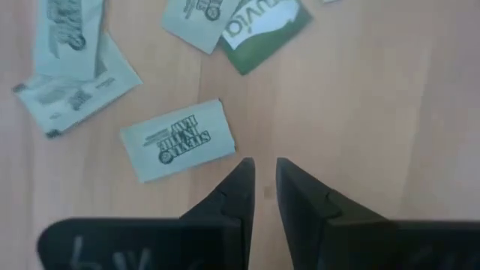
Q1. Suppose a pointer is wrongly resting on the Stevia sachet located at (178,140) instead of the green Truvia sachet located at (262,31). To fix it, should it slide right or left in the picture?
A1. Right

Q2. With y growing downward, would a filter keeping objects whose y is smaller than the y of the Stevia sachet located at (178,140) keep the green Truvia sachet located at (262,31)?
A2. Yes

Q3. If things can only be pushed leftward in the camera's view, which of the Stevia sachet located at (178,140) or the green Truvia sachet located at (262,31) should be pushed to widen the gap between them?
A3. The Stevia sachet

